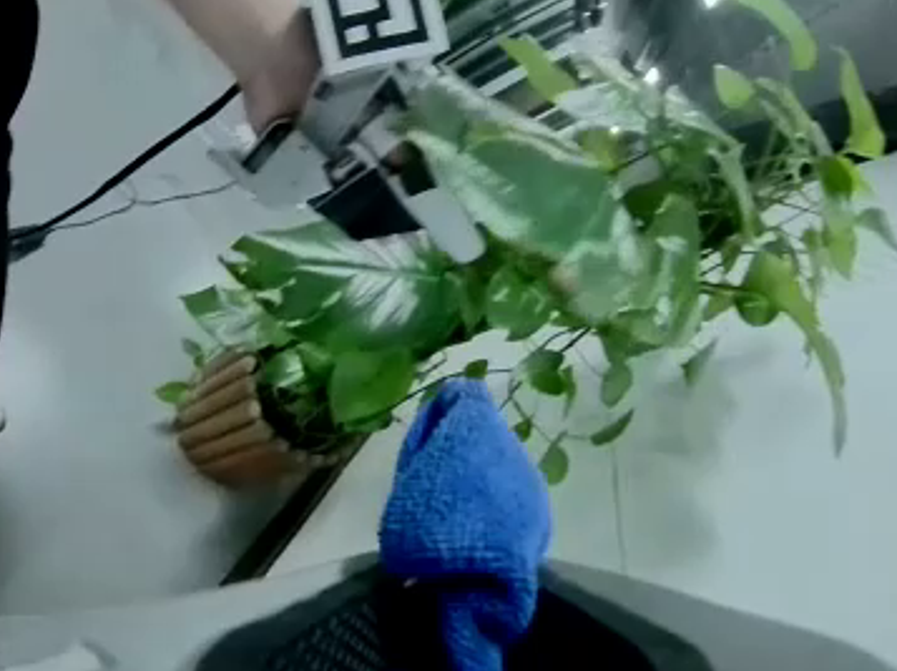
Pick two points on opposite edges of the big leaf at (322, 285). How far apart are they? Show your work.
Physical span ≈ 24.2 cm
Opposite edges: (244, 285), (451, 285)
Span in the image = 451 − 244 = 207 px
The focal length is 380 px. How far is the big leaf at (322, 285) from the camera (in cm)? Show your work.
Distance = focal length × physical span ÷ span in the image = 380 × 24.2 ÷ 207 = 44.4 cm
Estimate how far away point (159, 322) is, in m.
1.004
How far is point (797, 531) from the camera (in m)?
0.343
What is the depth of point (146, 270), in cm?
100.5
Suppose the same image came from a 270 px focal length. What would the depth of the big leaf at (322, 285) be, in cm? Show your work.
Distance = focal length × physical span ÷ span in the image = 270 × 24.2 ÷ 207 = 31.6 cm
